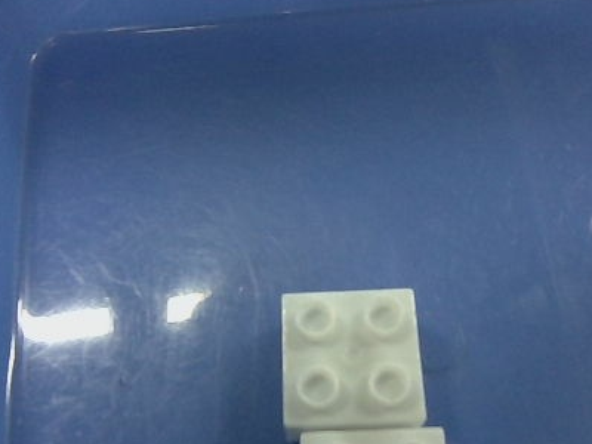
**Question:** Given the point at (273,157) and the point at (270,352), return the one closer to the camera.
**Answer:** The point at (270,352)

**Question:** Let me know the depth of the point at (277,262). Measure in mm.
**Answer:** About 189 mm

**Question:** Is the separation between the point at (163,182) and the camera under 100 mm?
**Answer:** No

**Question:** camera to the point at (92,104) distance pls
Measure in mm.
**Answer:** About 216 mm

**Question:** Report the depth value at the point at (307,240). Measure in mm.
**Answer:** About 192 mm

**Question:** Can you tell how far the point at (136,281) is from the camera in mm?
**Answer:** About 188 mm

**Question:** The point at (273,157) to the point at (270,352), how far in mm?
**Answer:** About 60 mm

